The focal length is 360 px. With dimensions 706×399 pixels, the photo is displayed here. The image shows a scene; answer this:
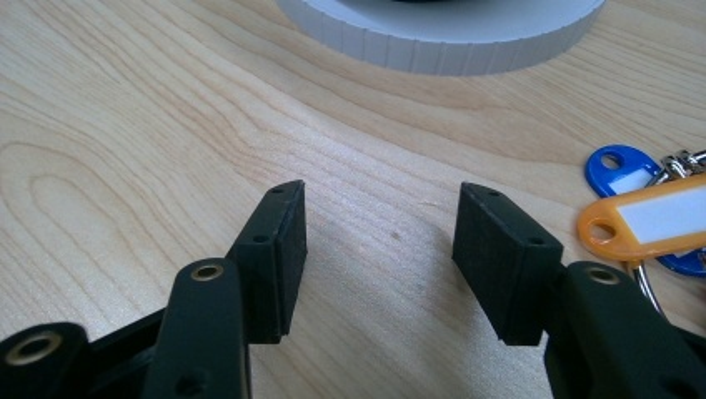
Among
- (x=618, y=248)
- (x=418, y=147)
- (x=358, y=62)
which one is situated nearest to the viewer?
(x=618, y=248)

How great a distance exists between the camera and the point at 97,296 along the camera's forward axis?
0.102m

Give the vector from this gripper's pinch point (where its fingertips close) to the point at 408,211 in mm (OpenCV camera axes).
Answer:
(9, -2, 3)

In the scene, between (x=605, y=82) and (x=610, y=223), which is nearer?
(x=610, y=223)

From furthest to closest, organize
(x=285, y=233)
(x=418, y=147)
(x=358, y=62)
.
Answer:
(x=358, y=62), (x=418, y=147), (x=285, y=233)

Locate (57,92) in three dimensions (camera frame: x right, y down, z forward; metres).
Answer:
(-0.116, -0.042, 0.142)

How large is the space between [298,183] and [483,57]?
0.312 feet

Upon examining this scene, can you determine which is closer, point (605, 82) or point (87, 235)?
point (87, 235)

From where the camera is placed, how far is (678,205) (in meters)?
0.103

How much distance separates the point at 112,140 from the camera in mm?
130

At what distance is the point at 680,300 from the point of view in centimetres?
10.3

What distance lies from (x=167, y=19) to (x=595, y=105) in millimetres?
187

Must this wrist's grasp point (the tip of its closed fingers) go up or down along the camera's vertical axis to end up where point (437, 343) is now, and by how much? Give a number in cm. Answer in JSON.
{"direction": "down", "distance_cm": 3.2}

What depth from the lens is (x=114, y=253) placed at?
0.355 feet

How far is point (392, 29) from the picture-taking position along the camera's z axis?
14.0cm

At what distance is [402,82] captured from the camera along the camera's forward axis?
0.145 m

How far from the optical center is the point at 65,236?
111 mm

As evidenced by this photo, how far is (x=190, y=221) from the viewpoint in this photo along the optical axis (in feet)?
0.373

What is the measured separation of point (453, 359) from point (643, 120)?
0.390ft

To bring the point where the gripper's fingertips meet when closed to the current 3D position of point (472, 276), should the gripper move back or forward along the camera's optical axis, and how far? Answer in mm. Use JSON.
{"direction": "back", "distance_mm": 20}

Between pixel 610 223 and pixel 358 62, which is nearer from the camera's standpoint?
pixel 610 223

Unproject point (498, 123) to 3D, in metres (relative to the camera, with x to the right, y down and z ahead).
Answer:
(0.055, -0.028, 0.135)

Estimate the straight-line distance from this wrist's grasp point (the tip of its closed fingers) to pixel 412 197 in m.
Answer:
0.014

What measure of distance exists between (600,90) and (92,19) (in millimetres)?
223

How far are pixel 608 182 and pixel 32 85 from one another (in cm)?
21.6

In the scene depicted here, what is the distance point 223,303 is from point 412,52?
0.119 metres

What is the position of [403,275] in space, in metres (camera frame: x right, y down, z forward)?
(0.015, 0.022, 0.105)
